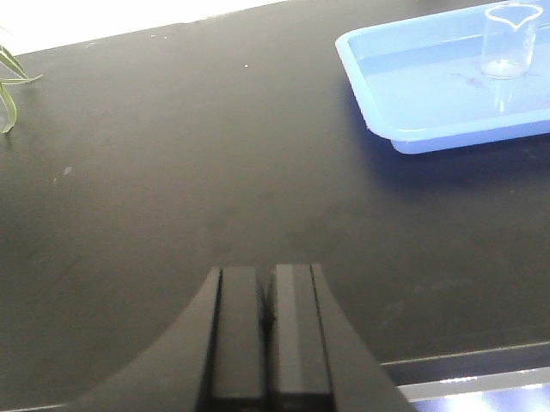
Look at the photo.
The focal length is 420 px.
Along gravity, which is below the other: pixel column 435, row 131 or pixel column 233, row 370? pixel column 435, row 131
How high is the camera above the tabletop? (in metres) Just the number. 0.222
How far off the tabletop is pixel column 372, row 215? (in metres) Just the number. 0.000
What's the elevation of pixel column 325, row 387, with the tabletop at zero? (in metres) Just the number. 0.151
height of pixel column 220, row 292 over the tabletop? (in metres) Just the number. 0.143
